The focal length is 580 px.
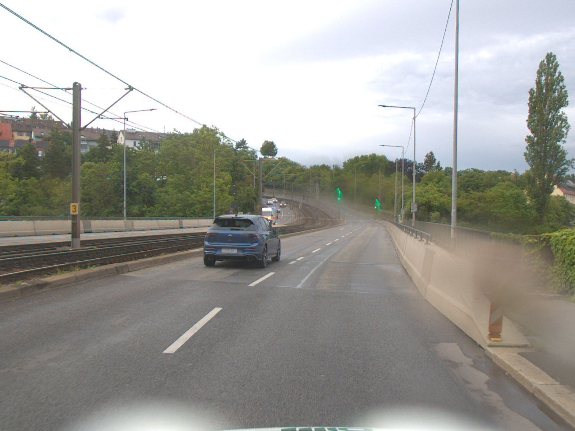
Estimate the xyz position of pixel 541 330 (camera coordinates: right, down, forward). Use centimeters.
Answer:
(324, 140, 738)

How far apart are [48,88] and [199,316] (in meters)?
15.9

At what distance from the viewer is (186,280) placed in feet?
42.1

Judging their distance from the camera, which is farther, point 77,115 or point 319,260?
point 77,115

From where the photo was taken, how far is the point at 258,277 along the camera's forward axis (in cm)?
1367

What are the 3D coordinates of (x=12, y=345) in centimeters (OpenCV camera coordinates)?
(-301, 136, 640)

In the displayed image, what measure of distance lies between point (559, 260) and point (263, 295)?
235 inches

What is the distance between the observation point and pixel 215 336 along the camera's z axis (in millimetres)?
7170

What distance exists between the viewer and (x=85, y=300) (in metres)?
9.52

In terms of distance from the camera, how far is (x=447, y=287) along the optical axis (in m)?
9.70

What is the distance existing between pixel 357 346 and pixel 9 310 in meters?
5.11

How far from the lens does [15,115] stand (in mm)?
21245

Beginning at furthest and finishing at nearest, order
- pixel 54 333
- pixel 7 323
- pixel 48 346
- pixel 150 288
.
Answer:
pixel 150 288 > pixel 7 323 > pixel 54 333 > pixel 48 346

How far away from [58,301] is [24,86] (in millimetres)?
14778

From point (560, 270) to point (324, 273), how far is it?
18.8 feet

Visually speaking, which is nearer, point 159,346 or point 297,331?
point 159,346

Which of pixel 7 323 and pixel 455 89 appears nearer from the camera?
pixel 7 323

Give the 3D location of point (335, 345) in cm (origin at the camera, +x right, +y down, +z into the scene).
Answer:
(56, 145, 679)

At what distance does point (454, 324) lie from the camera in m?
8.44

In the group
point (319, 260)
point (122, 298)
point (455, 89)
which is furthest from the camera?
point (455, 89)

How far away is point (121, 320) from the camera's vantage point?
7943 mm

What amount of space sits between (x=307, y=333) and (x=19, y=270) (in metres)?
9.75

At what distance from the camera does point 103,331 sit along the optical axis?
729cm
